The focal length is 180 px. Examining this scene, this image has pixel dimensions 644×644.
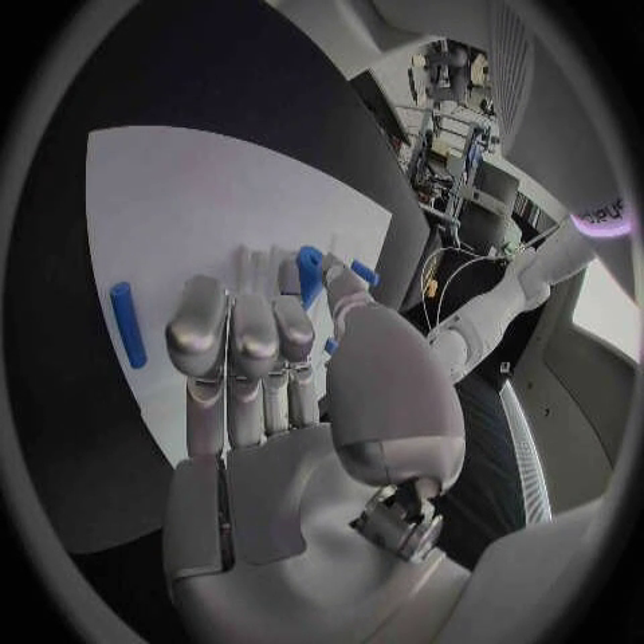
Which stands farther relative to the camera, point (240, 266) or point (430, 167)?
point (430, 167)

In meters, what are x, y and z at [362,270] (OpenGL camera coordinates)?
(0.066, 0.057, -0.246)

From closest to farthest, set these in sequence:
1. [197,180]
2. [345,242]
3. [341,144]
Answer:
[197,180] < [341,144] < [345,242]

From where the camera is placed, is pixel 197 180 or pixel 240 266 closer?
pixel 197 180

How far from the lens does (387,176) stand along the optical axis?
0.23 metres

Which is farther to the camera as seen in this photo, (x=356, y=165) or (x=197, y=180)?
(x=356, y=165)

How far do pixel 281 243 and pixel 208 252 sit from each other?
2.66 inches

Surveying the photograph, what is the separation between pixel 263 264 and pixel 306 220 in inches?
2.28

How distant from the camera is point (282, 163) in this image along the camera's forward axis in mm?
124

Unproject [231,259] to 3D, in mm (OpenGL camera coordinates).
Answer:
(-69, 40, -134)

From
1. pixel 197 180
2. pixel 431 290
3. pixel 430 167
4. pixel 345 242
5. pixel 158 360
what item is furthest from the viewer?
pixel 431 290

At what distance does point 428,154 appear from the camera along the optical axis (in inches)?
36.18

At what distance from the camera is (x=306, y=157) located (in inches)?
5.41

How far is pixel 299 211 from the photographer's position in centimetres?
15.9

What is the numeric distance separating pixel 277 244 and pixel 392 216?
0.25 m

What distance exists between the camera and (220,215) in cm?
11.1

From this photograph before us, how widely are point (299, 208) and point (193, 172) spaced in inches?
3.81

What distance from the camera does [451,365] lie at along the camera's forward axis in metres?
0.30

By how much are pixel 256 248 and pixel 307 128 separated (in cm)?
9.8

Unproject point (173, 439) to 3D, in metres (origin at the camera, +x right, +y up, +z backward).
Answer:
(-0.168, -0.112, -0.154)

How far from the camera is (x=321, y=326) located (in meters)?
0.28

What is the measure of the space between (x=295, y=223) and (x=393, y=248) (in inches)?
11.65

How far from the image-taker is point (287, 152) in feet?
0.41
